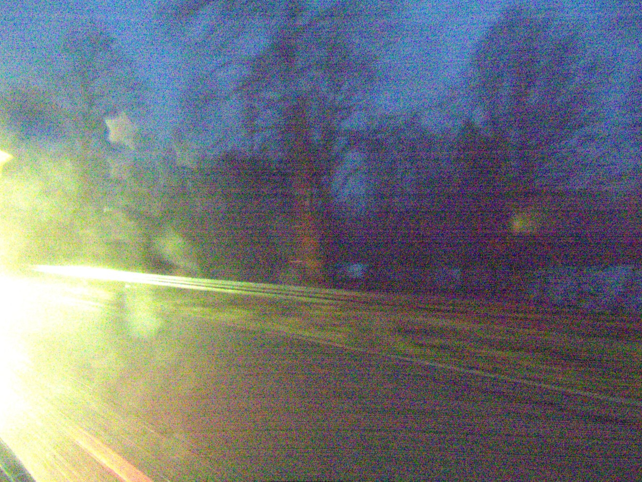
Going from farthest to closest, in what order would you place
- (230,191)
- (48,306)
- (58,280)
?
(58,280) > (230,191) > (48,306)

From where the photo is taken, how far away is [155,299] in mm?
11056

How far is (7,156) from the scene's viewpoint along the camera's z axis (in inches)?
1877

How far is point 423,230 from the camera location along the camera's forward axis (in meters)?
54.0

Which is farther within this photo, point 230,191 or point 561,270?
point 561,270

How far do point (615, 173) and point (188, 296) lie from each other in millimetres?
36223

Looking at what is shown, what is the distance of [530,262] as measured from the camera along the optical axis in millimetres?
32961

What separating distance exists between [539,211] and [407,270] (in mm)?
23224

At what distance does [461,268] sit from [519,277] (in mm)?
19167

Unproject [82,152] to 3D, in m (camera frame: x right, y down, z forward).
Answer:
(-17.22, -6.20, 28.24)

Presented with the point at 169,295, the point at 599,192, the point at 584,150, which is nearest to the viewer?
the point at 169,295

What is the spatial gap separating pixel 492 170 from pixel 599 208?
1148 centimetres

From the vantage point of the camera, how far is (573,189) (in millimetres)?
34851

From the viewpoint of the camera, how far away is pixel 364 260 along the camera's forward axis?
52.3m

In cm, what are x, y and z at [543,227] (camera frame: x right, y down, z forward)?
(1750, -103, 3229)

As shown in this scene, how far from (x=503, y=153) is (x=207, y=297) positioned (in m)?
29.6

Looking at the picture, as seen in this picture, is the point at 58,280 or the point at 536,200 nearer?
the point at 58,280

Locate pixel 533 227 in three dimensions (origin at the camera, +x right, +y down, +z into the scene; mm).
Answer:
(16979, -1029, 32735)

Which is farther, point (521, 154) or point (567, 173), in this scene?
point (521, 154)

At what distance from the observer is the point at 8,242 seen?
52.1m

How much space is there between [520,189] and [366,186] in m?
22.5

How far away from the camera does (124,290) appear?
1354 centimetres

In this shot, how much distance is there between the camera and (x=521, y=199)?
31.2 metres
